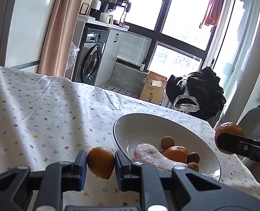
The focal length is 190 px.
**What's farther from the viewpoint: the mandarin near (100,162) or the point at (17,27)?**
point at (17,27)

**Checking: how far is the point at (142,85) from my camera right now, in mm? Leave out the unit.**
2824

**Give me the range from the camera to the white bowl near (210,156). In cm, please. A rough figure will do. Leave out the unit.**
34

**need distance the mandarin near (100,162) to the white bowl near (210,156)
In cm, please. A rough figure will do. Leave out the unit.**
28

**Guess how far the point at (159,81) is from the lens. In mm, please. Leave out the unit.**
2534

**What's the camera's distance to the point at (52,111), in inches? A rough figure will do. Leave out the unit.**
14

